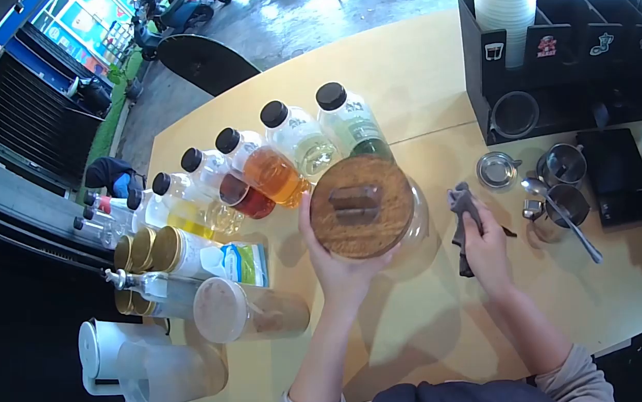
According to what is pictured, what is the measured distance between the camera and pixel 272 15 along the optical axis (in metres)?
3.622

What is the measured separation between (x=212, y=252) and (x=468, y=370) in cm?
51.5

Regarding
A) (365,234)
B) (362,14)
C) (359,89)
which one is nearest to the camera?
(365,234)

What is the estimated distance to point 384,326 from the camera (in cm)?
49.3

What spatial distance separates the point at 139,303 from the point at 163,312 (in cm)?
5.9

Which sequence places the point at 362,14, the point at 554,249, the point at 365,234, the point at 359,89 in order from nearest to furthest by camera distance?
1. the point at 365,234
2. the point at 554,249
3. the point at 359,89
4. the point at 362,14

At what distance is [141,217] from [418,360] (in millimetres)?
636

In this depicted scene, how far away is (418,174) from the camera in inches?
22.67

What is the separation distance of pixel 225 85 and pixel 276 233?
667 millimetres

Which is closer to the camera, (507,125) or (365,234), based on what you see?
(365,234)

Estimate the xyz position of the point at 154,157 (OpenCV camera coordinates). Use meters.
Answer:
(-0.586, -0.158, 0.988)

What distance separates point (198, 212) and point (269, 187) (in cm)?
22.2

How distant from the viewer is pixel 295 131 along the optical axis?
1.833ft

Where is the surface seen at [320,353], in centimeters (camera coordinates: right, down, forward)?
(-0.7, 19.5, 37.9)

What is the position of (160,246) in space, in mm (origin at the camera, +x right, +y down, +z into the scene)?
(-317, 77, 556)

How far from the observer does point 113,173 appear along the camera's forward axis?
2285 mm

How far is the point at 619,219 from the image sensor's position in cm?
37.1

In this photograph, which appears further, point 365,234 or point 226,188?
point 226,188

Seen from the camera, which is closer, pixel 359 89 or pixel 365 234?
pixel 365 234

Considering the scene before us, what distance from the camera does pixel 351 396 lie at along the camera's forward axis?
487mm

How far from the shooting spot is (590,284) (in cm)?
36.2

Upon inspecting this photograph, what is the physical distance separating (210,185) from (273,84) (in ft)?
1.202

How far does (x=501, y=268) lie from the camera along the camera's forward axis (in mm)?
378
